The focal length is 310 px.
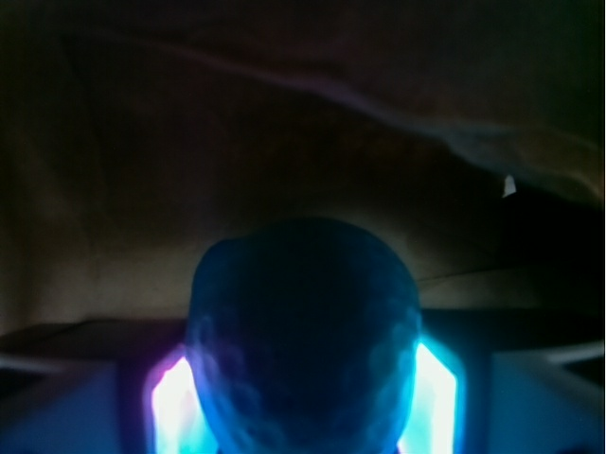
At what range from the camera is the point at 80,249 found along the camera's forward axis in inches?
2.33

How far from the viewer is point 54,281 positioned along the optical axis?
5.9 centimetres

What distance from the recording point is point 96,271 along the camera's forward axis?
6.1 centimetres

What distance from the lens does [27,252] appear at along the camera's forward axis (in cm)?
5.6

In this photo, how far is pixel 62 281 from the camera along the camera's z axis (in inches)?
2.35

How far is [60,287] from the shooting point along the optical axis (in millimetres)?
60
